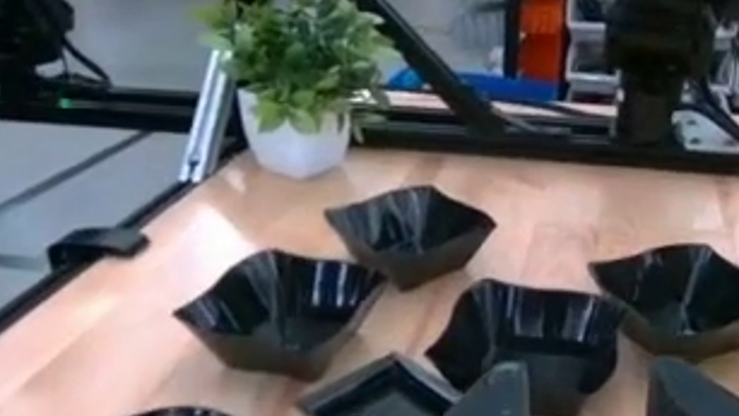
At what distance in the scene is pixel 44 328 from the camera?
0.487 m

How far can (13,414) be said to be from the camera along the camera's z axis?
1.358 feet

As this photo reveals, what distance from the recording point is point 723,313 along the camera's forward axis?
0.417m

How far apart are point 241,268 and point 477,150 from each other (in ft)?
1.085

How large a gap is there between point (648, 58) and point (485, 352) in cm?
35.4

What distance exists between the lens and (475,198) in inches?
24.97

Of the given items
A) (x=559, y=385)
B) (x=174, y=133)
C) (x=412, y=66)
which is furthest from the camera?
(x=174, y=133)

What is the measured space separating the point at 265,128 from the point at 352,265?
19.6 centimetres

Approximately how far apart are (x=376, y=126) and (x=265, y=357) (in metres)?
0.377

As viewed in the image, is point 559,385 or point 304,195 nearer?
point 559,385

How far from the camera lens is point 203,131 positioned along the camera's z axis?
0.710 m

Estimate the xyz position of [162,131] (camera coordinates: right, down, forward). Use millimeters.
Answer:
(-200, -75, 821)

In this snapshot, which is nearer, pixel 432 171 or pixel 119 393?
pixel 119 393

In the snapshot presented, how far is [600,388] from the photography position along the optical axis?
1.253ft

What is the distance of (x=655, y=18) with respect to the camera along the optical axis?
0.605 meters

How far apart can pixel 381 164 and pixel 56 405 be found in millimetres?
370

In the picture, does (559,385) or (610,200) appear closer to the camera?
(559,385)

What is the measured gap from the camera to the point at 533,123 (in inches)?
28.88

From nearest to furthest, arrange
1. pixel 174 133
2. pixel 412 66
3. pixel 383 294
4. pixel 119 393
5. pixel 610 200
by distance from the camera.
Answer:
pixel 119 393 < pixel 383 294 < pixel 610 200 < pixel 412 66 < pixel 174 133

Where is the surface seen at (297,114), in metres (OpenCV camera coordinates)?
(-0.052, -0.071, 0.616)

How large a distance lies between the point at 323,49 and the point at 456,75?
13.6cm

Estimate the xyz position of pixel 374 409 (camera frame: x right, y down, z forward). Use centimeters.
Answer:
(0.3, 10.0, 38.4)

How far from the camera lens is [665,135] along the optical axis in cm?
66.9
